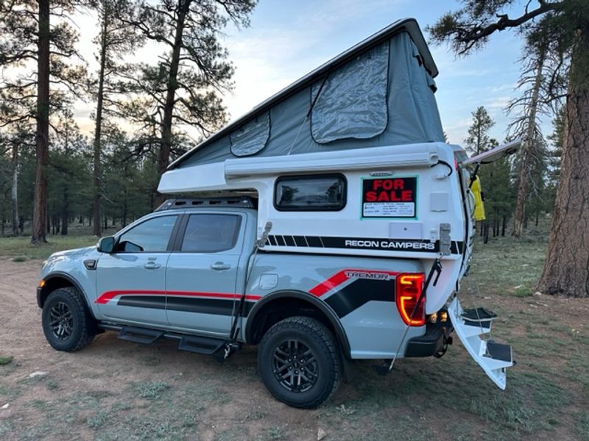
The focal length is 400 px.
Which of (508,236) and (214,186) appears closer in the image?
(214,186)

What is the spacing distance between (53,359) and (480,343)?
15.3 ft

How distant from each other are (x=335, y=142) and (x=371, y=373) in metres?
2.48

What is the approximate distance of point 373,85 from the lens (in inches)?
153

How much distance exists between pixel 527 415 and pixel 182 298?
11.1ft

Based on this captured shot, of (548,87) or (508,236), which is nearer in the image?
(548,87)

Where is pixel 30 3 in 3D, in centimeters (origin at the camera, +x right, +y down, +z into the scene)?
(-1051, -866, 1594)

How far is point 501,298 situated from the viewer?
809cm

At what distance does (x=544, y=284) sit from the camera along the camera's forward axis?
26.8 feet

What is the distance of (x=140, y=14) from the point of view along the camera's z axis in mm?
15492

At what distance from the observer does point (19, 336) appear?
5492 mm

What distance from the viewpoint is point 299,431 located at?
320 centimetres

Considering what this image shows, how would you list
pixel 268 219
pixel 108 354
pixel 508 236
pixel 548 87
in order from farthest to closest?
pixel 508 236 → pixel 548 87 → pixel 108 354 → pixel 268 219

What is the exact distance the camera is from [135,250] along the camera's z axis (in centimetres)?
466

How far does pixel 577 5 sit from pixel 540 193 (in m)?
25.5

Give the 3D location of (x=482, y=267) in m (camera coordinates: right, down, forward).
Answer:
(5.99, 1.49, 12.74)

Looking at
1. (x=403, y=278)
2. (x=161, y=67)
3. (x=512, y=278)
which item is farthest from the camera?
(x=161, y=67)

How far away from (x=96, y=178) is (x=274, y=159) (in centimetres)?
2335

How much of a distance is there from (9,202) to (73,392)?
1812 inches

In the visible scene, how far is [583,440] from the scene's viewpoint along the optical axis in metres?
3.11

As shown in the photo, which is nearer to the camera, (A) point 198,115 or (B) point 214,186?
(B) point 214,186

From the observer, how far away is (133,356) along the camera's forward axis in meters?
4.82

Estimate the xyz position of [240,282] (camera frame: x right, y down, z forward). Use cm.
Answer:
(-53, 60, 389)
